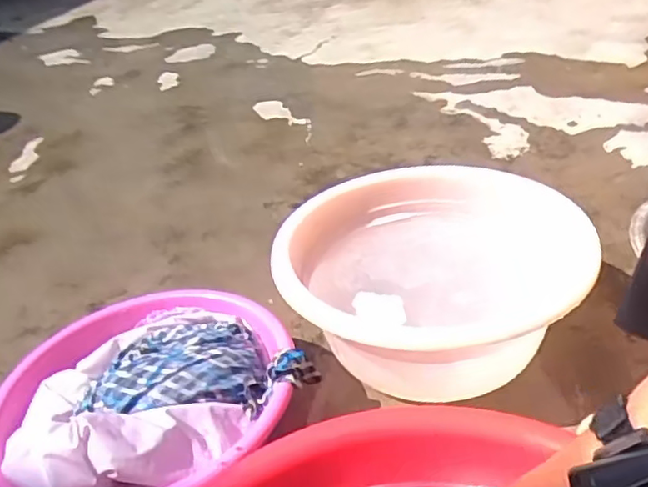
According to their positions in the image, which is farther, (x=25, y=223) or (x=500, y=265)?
(x=25, y=223)

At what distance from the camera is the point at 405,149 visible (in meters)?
1.373

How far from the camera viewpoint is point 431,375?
0.693m

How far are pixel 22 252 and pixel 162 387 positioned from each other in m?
0.730

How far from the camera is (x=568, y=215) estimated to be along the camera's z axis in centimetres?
73.8

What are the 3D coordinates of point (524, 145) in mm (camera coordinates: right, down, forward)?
(437, -214, 1318)

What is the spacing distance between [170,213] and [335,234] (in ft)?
1.610

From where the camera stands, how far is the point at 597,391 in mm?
728

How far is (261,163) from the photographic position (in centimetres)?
139.9

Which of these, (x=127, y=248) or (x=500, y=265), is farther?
(x=127, y=248)

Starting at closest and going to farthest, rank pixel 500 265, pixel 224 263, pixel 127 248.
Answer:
1. pixel 500 265
2. pixel 224 263
3. pixel 127 248

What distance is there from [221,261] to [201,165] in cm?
44.8

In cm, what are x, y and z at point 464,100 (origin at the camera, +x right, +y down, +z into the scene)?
(36.3, -36.9, 156.1)

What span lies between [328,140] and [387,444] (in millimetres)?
1040

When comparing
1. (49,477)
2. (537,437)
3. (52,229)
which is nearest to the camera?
(537,437)

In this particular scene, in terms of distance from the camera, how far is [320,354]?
85.8 centimetres

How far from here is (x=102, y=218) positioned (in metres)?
1.292

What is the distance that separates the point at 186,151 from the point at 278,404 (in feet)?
3.255

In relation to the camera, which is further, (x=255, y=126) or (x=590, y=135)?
(x=255, y=126)

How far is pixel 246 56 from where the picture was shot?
214.9 cm

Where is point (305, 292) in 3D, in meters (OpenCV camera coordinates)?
(-0.021, 0.055, 0.687)

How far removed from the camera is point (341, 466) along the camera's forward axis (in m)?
0.516

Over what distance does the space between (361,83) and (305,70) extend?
0.241 metres
